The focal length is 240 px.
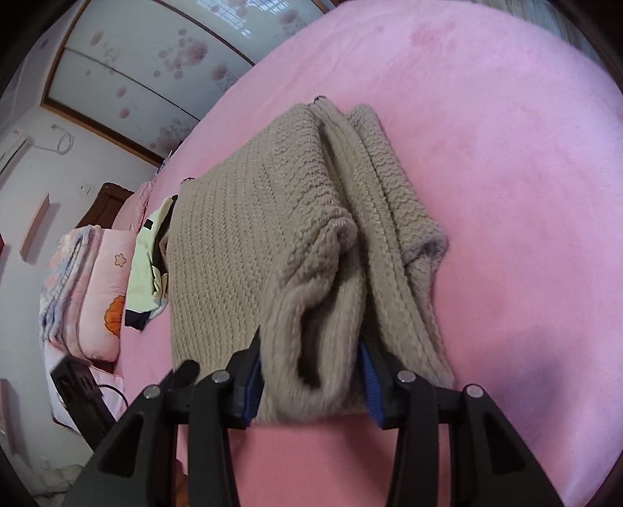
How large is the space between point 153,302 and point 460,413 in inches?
21.23

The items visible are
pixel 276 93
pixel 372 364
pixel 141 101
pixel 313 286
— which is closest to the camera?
pixel 372 364

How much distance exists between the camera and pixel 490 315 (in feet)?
0.34

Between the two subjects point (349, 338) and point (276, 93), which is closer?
point (349, 338)

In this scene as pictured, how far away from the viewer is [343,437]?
0.13 m

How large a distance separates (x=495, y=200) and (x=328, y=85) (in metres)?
0.32

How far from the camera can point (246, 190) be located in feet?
0.68

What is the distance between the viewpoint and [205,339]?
0.20 meters

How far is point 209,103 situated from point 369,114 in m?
2.07

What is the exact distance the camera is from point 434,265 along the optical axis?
0.13 m

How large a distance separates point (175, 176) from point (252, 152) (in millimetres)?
913

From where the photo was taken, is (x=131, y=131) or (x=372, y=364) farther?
(x=131, y=131)

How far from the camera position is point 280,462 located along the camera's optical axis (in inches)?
5.64

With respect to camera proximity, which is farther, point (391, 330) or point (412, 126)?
point (412, 126)

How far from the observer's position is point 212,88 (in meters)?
1.42

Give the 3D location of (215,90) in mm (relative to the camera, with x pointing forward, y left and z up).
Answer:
(1440, 807, 1477)

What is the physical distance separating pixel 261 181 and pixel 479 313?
194mm

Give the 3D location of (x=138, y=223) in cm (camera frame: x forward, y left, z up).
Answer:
(116.5, 107.1, 28.1)

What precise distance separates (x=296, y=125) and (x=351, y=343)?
0.19 metres

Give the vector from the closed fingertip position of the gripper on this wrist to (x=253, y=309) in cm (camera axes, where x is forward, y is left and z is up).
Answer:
(4.7, 4.6, 0.6)

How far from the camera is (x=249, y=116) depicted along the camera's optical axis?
484 mm

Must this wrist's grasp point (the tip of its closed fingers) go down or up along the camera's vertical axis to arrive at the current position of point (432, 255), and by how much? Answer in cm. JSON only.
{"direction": "up", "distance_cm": 4.5}

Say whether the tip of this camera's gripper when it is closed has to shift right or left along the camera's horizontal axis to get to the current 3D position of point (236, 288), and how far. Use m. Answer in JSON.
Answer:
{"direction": "left", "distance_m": 0.063}

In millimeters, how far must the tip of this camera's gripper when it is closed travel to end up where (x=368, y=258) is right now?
53

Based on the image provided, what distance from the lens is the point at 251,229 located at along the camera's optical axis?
0.627 ft

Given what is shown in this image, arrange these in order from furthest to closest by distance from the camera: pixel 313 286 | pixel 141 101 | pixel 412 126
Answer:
pixel 141 101 → pixel 412 126 → pixel 313 286

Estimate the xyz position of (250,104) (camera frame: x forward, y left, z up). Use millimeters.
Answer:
(534, 172, 457)
